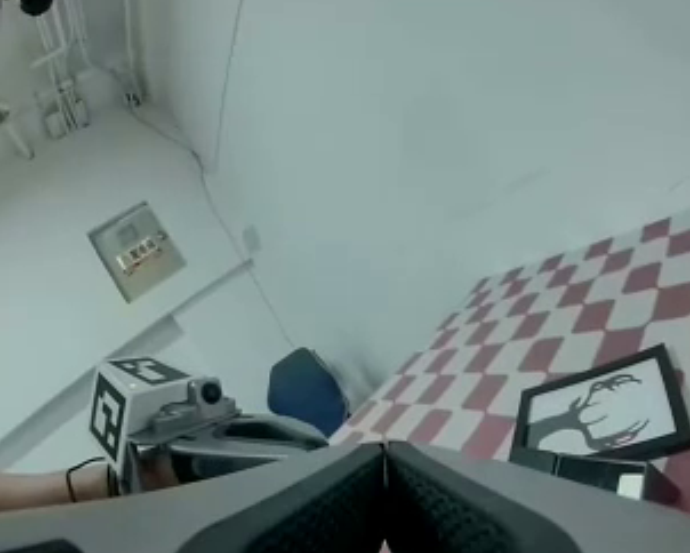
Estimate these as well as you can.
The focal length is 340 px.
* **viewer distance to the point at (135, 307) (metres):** 2.22
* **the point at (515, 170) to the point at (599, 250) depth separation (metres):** 0.12
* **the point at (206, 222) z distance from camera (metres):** 2.53
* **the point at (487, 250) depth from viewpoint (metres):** 0.98
